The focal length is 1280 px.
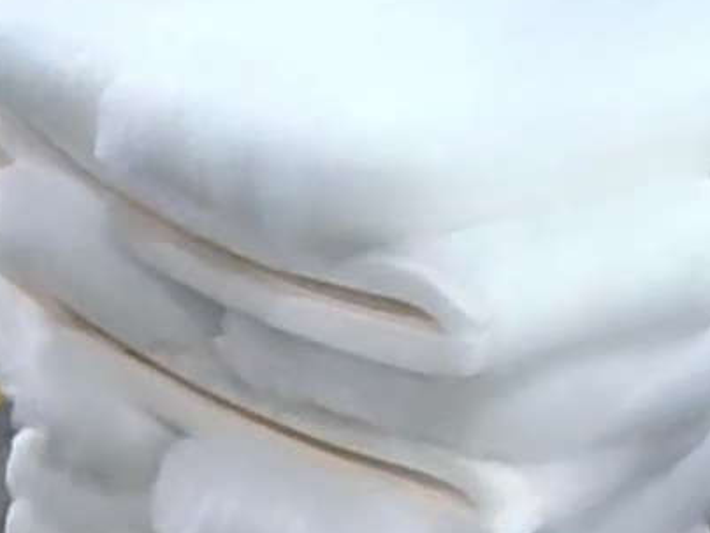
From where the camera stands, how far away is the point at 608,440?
57.9 cm

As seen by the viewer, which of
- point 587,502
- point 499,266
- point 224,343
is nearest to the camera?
point 499,266

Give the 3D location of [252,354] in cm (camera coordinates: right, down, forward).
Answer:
(-5.1, 4.4, 63.9)

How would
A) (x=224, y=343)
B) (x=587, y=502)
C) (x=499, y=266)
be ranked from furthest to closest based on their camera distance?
1. (x=224, y=343)
2. (x=587, y=502)
3. (x=499, y=266)

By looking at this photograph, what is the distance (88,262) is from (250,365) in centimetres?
13.7

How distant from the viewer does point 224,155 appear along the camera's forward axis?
539 mm

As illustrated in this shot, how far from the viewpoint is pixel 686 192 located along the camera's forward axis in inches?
22.28

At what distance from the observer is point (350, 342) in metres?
0.558

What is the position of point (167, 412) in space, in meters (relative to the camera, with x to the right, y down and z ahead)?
(-0.107, 0.084, 0.730)

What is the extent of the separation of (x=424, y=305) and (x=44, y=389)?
349 millimetres

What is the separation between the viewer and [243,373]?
650 millimetres

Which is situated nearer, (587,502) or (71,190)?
(587,502)

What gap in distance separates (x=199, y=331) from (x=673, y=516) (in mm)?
266

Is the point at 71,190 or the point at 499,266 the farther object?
the point at 71,190

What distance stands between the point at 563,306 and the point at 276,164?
12.9cm

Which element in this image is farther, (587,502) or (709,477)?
(709,477)

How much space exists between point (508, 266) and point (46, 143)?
0.314 m

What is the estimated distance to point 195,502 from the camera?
2.155ft

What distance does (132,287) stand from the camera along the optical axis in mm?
704

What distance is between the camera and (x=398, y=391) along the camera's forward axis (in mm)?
553

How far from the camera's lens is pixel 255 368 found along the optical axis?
2.105ft

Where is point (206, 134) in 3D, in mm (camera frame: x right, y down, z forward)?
(-63, -55, 546)

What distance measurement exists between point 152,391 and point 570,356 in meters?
0.297
